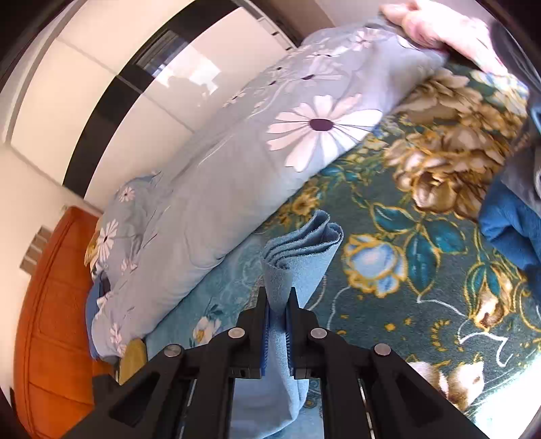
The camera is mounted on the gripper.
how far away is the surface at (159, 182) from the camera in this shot Relative to the camera, the surface at (159, 182) sits at a depth of 1.119 m.
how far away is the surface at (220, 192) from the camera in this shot Relative to the camera, the surface at (220, 192) sits at a depth of 0.416 m.
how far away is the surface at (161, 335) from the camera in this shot Relative to the camera, the surface at (161, 335) sits at a depth of 0.464 m.
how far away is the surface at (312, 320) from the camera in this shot Relative to the camera, the surface at (312, 320) sits at a depth of 0.089 m.
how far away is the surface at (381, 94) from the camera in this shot Relative to the camera, the surface at (381, 94) sits at a depth of 0.254 m.
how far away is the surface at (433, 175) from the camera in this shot Relative to the camera, the surface at (433, 175) sits at a depth of 0.201 m.
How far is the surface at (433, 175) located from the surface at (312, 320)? As the crow flies, the surface at (433, 175) to the surface at (312, 320) is 0.249 m.
